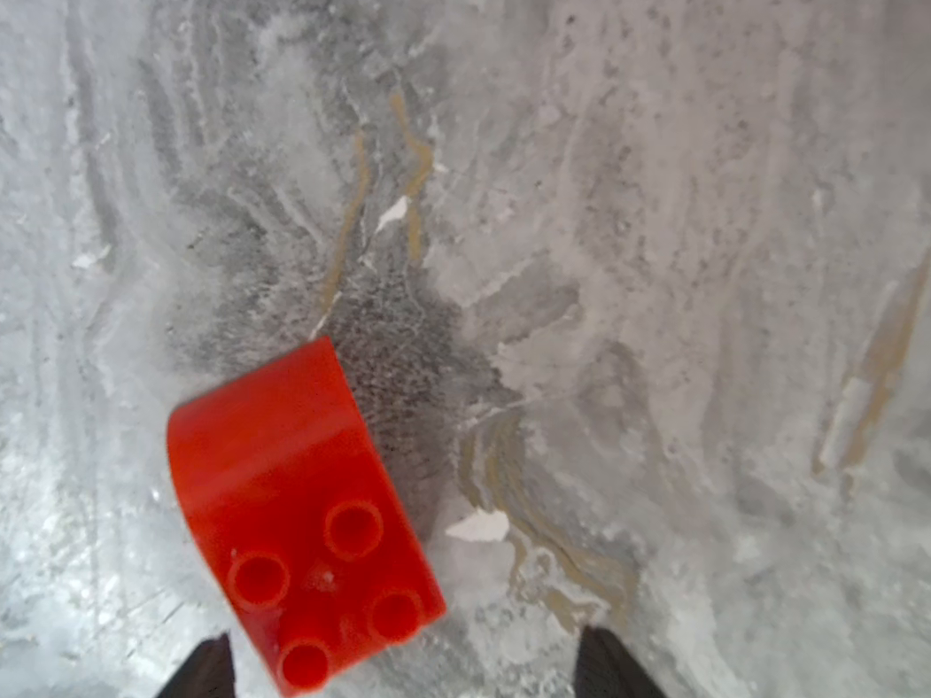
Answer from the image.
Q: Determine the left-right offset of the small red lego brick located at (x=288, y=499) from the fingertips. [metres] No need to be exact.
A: left 0.02
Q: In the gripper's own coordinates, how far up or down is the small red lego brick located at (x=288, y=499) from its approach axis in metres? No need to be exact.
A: up 0.02
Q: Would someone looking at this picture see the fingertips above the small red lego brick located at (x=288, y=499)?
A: no
